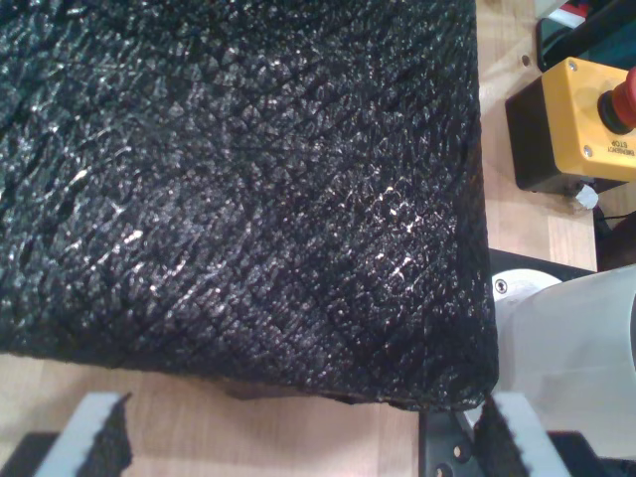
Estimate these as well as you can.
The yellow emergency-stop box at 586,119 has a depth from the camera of 370mm.
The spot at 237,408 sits 298mm from the camera.
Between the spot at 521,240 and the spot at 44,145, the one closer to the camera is the spot at 44,145.
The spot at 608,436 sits 265mm from the camera.
